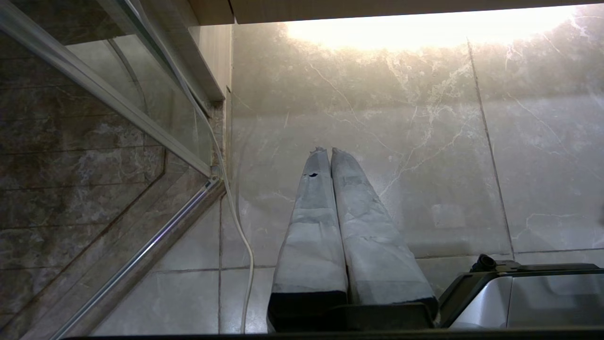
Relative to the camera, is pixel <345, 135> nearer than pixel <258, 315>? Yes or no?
No.
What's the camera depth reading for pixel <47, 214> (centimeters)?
About 58.4 cm.
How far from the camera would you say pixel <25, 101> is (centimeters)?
About 64.5 cm.
